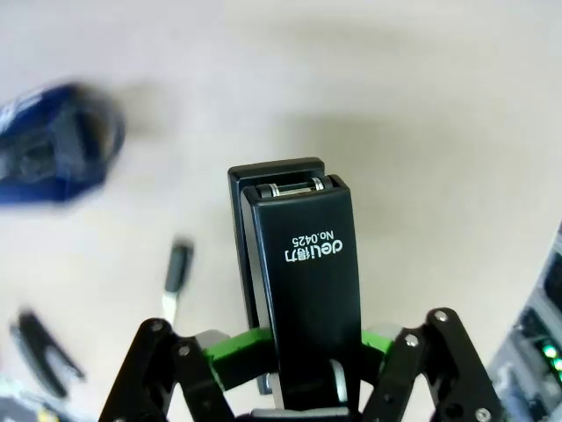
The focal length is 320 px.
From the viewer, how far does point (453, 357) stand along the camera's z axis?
3.29 inches

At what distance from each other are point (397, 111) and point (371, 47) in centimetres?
4.1

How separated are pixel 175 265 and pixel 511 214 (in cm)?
25.5

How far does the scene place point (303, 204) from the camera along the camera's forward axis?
0.315ft

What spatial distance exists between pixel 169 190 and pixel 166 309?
0.106m

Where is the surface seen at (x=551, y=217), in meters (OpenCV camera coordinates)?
(0.224, 0.000, 0.199)

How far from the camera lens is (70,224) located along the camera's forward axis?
0.715 feet

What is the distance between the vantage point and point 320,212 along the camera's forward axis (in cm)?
9.8

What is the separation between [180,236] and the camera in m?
0.217

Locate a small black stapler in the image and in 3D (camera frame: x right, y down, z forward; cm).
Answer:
[300, 263], at (0.6, 1.4, 9.8)

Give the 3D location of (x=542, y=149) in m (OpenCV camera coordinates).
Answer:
(0.192, -0.050, 0.176)

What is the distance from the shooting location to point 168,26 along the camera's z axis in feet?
0.516

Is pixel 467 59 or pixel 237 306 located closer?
pixel 467 59

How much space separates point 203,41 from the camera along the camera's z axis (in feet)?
0.530

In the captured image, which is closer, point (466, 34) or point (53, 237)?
point (466, 34)

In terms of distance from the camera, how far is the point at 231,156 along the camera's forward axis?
192 millimetres

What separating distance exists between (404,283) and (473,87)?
14.8cm

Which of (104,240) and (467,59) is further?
(104,240)
